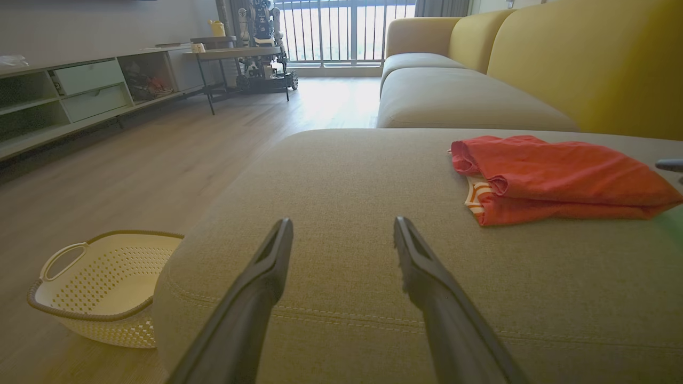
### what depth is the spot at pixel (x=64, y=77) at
about 1.35 meters

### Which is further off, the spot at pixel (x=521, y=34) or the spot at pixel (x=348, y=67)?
the spot at pixel (x=348, y=67)

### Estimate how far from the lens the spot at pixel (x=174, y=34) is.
about 2.49 meters

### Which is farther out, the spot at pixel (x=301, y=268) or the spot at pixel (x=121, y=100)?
the spot at pixel (x=121, y=100)

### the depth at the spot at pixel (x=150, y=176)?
about 1.27 meters

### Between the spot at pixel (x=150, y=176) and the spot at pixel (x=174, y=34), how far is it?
about 2.09 meters

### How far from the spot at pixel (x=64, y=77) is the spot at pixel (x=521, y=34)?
about 2.39 meters

